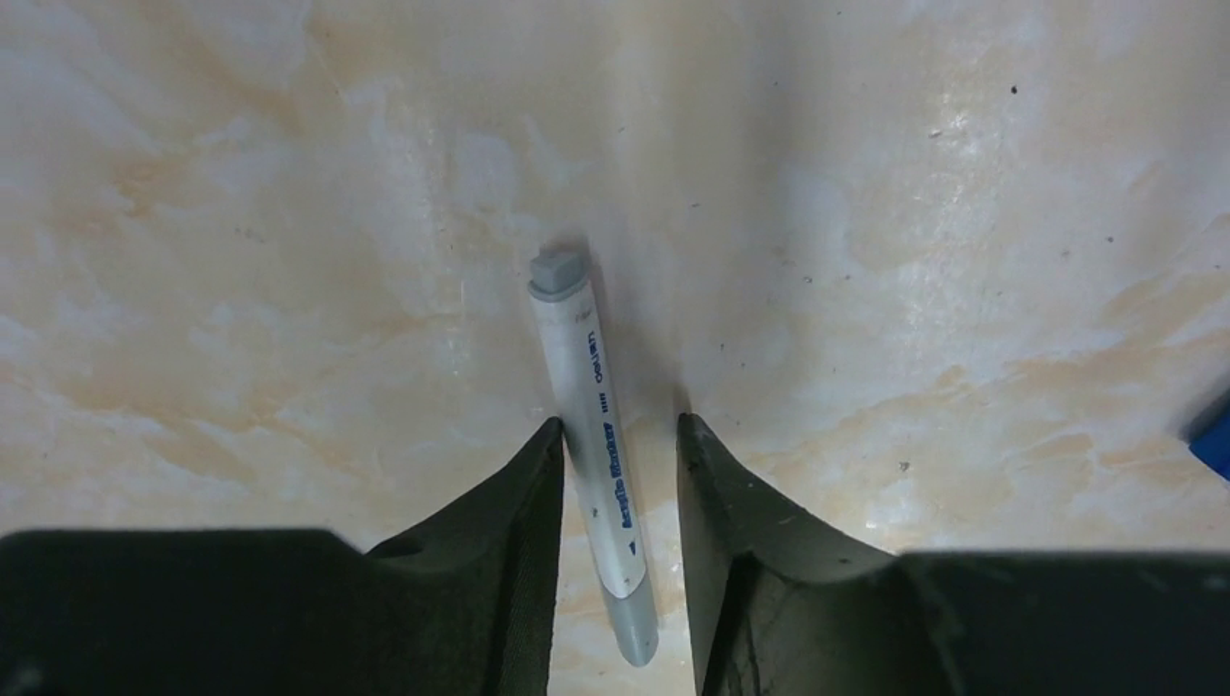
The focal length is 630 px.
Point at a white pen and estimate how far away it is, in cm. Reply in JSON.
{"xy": [566, 308], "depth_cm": 13.3}
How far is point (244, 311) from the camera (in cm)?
14.3
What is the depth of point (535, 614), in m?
0.095
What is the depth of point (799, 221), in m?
0.126
